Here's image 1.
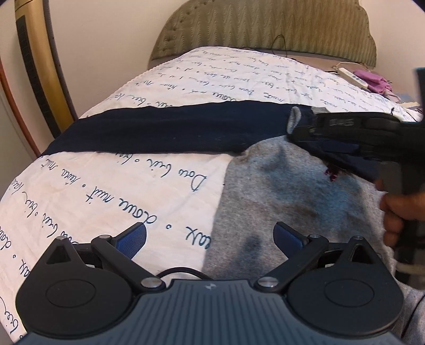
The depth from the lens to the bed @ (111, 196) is 20.1 cm.
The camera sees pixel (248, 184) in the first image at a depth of 21.1 cm.
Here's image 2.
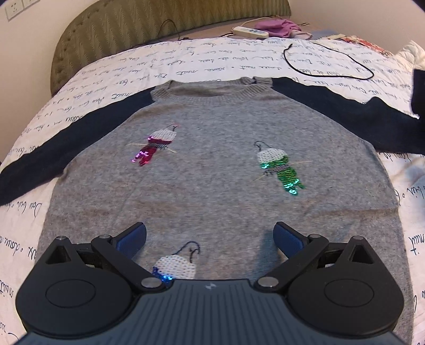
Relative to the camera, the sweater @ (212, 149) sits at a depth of 22.5 cm.
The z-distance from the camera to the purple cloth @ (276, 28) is 72.0 cm.
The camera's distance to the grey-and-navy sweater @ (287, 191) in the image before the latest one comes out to 20.7 cm.
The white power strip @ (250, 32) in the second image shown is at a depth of 70.4 cm.
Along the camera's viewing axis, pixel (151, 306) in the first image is 4.8 cm out.
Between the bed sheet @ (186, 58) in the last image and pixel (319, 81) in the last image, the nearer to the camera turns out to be pixel (319, 81) in the last image.
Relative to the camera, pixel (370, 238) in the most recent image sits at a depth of 13.5 cm.
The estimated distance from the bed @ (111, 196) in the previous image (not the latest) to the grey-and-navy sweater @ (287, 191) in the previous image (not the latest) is 19.3 cm.
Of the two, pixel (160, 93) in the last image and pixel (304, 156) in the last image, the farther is pixel (160, 93) in the last image.
